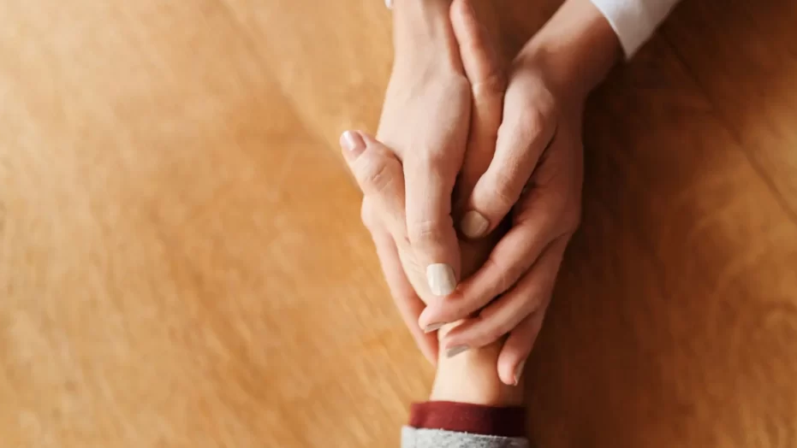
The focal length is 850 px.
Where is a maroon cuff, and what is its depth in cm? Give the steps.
Pixel: (469, 418)
Edges: (411, 413), (524, 422)
Size in pixels = sqrt((524 - 411)^2 + (422 - 413)^2) = 113 px
True size: about 7.3 cm
Distance from the camera = focal length * true size / size in pixels = 850 * 7.3 / 113 = 54.9 cm
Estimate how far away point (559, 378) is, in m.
0.573
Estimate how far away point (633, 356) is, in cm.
57.0
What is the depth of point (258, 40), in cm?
64.3
